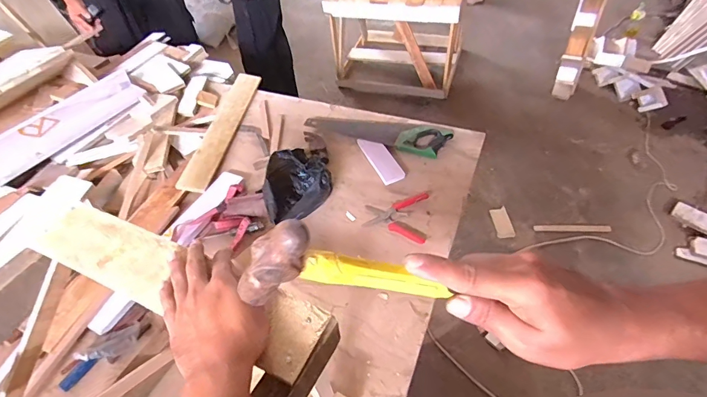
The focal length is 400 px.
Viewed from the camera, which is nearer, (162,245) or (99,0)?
(162,245)

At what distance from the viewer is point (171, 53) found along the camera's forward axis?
161.8 centimetres

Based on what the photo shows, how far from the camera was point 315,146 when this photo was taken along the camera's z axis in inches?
47.05

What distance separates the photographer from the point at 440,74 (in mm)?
2457

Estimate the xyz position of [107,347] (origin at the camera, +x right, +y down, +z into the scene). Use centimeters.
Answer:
(-52.3, 31.8, 84.9)

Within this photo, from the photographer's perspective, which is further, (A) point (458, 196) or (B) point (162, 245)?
(A) point (458, 196)

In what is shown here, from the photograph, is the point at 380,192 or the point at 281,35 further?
the point at 281,35

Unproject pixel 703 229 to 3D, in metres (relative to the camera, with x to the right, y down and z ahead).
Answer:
(1.583, 0.141, 1.808)

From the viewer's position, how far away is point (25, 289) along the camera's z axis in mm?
517

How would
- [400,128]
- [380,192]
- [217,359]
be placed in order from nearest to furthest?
[217,359], [380,192], [400,128]

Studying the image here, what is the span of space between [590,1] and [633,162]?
83.1cm

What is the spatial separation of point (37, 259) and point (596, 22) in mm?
2494

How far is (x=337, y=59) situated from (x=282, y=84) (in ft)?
2.039

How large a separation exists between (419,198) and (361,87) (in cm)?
190.4

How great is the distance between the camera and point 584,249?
1.840 metres

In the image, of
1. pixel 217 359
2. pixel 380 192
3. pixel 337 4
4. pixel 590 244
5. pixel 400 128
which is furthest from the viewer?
pixel 337 4

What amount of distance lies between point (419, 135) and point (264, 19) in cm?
133.4

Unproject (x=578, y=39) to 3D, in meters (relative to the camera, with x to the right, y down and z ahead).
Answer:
(1.237, -0.875, 2.197)

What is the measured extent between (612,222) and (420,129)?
1694mm

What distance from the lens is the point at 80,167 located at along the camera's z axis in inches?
47.96

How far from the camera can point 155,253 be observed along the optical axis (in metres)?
0.489

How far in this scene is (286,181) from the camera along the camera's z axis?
1.114m

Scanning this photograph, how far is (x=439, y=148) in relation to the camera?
1.176 metres
